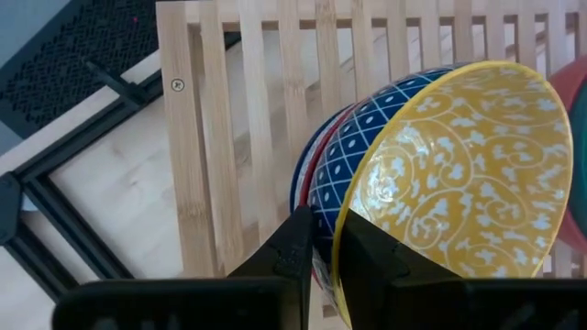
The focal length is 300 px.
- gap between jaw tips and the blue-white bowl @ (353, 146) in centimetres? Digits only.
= 3.3
